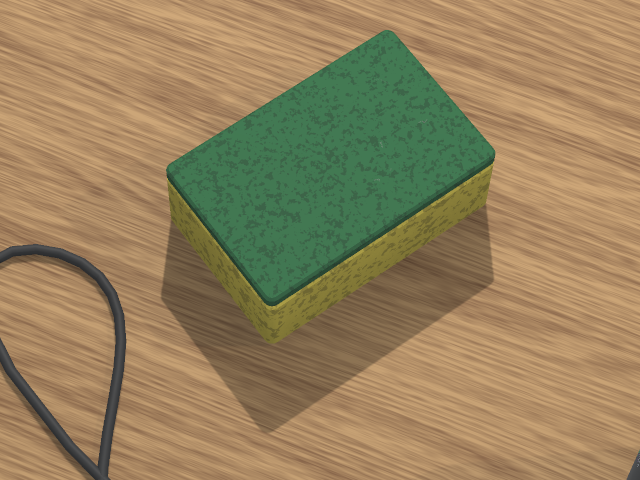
The sponge at <329, 185> is how far from the camera? (Unit: inches) Round it.
That's 30 inches.
Point <167, 276> from point <397, 261>, distance? (Unit: inches) Round it.
Somewhere around 3 inches.
Estimate how far from the lens point <351, 154> is. (Unit: inches) Round it.
Around 30 inches.
Guess how far point <167, 276> is from the lens. (Unit: inches) Round it.
Looks like 31 inches.
Depth reading at point <354, 141>? (Unit: inches) Round it.
Approximately 30 inches.
Say the depth of point <211, 183>. (Unit: inches) Round it.
That's 30 inches.
